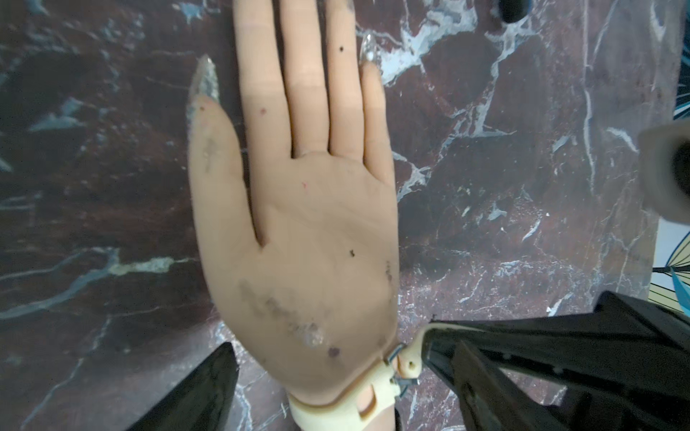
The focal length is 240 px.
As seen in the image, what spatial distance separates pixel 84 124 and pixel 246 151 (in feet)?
0.180

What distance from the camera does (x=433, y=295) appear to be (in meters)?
0.179

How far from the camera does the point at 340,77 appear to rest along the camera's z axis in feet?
0.368

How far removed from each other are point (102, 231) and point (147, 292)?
2.8cm

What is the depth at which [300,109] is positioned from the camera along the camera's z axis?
10.2 centimetres

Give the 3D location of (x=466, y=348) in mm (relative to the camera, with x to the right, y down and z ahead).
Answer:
(44, 45, 87)

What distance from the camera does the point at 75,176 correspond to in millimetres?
87

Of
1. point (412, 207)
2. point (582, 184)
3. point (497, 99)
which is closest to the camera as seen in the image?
point (412, 207)

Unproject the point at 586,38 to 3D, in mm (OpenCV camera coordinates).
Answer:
(243, -166, 241)

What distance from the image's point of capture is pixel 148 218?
0.098 m

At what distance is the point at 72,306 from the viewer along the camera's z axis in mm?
90

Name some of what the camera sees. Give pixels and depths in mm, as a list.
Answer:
- watch (336,407): 92 mm

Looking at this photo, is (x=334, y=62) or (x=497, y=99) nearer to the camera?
(x=334, y=62)

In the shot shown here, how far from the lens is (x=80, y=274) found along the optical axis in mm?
91

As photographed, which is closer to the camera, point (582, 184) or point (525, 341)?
point (525, 341)

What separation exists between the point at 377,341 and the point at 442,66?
0.162 meters

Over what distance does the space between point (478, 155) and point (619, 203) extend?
301mm

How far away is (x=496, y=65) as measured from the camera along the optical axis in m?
0.184
